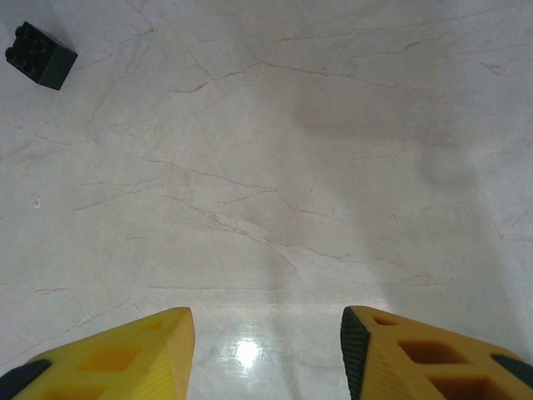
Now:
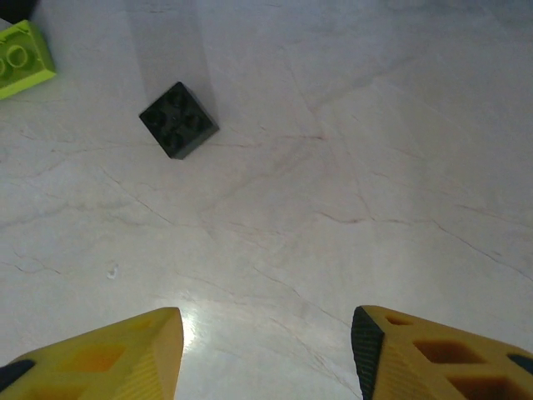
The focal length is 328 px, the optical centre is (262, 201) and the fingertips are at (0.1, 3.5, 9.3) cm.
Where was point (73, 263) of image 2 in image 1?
[7, 206]
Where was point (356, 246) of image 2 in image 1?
[208, 107]
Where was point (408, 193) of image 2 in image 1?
[233, 47]
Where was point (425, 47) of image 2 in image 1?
out of view
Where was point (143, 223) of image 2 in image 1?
[47, 153]
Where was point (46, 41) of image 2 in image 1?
out of view
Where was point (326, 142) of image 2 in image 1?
[157, 32]
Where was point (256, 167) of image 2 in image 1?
[113, 74]
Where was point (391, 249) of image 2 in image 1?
[237, 99]
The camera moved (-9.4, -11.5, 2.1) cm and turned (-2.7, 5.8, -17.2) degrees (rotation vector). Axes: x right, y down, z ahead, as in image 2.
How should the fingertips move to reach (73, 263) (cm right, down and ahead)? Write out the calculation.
Match in image 1: (7, 206)
Lens distortion: small
Corrected for the turn = (7, 206) rotated by (2.7, -5.8, 17.2) degrees = (-39, 102)
Parallax in y = 102 - 263 = -161 px
Pixels from centre = 102 - 201 = -99 px
Depth = (focal length × move down - pixels from centre × move ahead) / parallax = (328 × (-11.5) - (-99) × 2.1) / (-161) = (-3772 - (-207.9)) / (-161) = -3564.1 / (-161) = 22.1 cm
Right of the camera ≈ -12.9 cm
Down from the camera ≈ 4.3 cm
From the fingertips = (right, down, depth) - fingertips = (-12.9, 4.3, 22.1) - (0.1, 3.5, 9.3) = (-13.0, 0.8, 12.8) cm
Between the fingers? no
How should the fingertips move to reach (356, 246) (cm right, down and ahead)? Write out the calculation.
Match in image 1: (208, 107)
Lens distortion: small
Corrected for the turn = (208, 107) rotated by (2.7, -5.8, 17.2) degrees = (206, 71)
Parallax in y = 71 - 246 = -175 px
Pixels from centre = 71 - 201 = -130 px
Depth = (focal length × move down - pixels from centre × move ahead) / parallax = (328 × (-11.5) - (-130) × 2.1) / (-175) = (-3772 - (-273)) / (-175) = -3499 / (-175) = 20.0 cm
Right of the camera = (x - centre x) × depth / focal length = (356 - 262) × 20.0 / 328 = 5.7 cm
Down from the camera = (y - centre y) × depth / focal length = (246 - 201) × 20.0 / 328 = 2.7 cm
From the fingertips = (right, down, depth) - fingertips = (5.7, 2.7, 20.0) - (0.1, 3.5, 9.3) = (5.6, -0.8, 10.7) cm
Between the fingers? no
